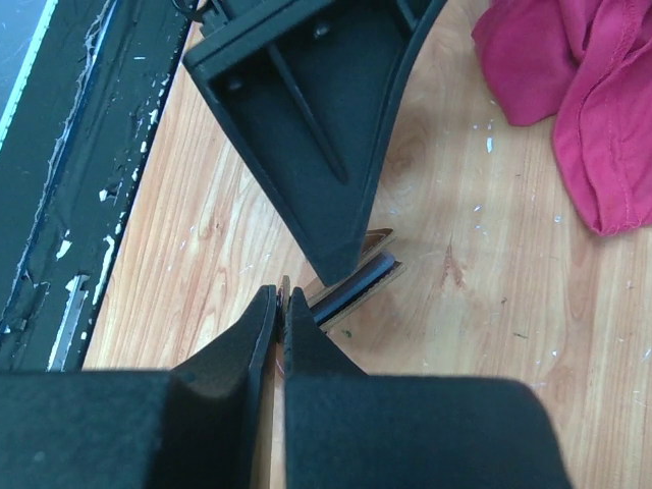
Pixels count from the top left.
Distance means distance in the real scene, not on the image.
<question>Distance of the spot at (502, 215) relative to the spot at (295, 252)? Round it. Write numbers in words.</question>
<answer>five inches</answer>
<question>The spot at (554, 243) and the spot at (250, 364): which is further from the camera?</question>
<answer>the spot at (554, 243)</answer>
<question>Where along the depth axis is the spot at (71, 195), counting from the camera? Round it. Write numbers in words.</question>
<answer>eleven inches</answer>
<question>Guess how far the spot at (329, 355) is from the lens. Round it. Write numbers in words.</question>
<answer>four inches</answer>
<question>Report the depth value at the spot at (502, 215). Round it. Write numbers in words.</question>
<answer>ten inches</answer>
<question>Now find how far the spot at (71, 195) is from the spot at (369, 29). Round it. Write numbers in words.</question>
<answer>ten inches</answer>
